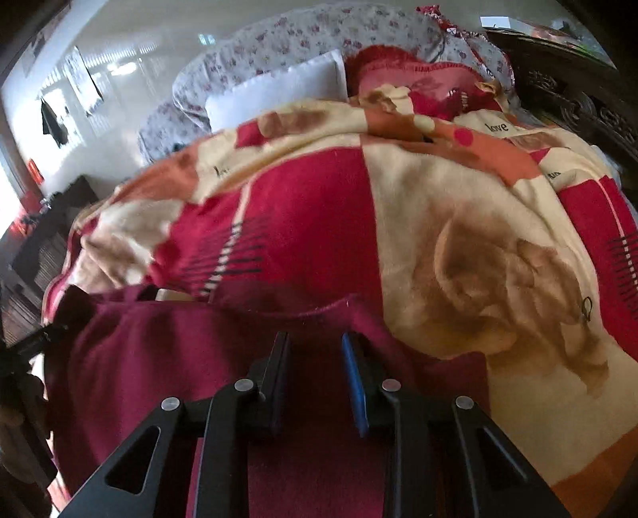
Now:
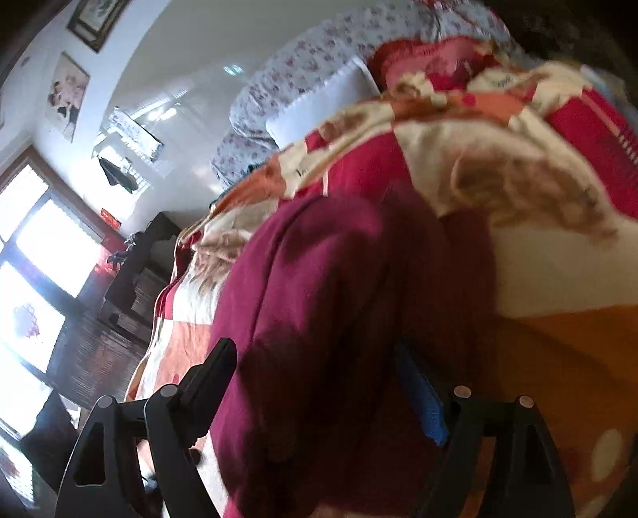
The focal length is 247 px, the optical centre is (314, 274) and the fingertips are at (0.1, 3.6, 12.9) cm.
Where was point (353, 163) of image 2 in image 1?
[292, 180]
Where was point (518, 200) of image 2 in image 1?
[520, 312]
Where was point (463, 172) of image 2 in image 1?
[454, 246]
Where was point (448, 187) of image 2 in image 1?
[431, 267]
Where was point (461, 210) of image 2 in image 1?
[447, 313]
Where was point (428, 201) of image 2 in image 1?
[399, 285]
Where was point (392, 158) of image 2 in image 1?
[352, 190]
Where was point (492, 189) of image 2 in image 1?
[491, 285]
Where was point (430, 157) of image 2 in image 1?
[410, 207]
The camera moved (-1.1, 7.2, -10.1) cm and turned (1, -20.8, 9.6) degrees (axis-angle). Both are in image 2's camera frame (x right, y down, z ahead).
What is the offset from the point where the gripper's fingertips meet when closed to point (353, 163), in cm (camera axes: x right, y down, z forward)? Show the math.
Match in image 1: (292, 180)
Lens distortion: too large to triangulate
Estimated depth ≈ 31.2 cm
Right of the camera ≈ 5.3 cm
Down from the camera ≈ -15.4 cm
From the fingertips = (right, down, depth) - fingertips = (5.3, -15.4, 31.2) - (0.1, 3.6, 12.9) = (5.2, -19.0, 18.3) cm
Between the fingers? no
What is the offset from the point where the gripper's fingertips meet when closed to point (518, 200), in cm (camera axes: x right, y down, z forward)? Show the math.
Match in image 1: (520, 312)
Lens distortion: significant, but it mostly cancels in the depth
With the camera's turn undone = (520, 312) rotated by (-1, 20.8, -9.6) degrees = (761, 274)
Shift in x = 761 - 518 = 243 px
Pixels from centre = 761 - 314 = 447 px
Depth = (focal length · move right - pixels from centre · move ahead) / shift = (247 · (-1.1) - 447 · (-10.1)) / 243 = (-271.7 - (-4514.7)) / 243 = 4243 / 243 = 17.5 cm
Right of the camera ≈ 20.4 cm
Down from the camera ≈ -7.5 cm
From the fingertips = (right, down, depth) - fingertips = (20.4, -7.5, 17.5) - (0.1, 3.6, 12.9) = (20.3, -11.1, 4.6) cm
Between the fingers? no
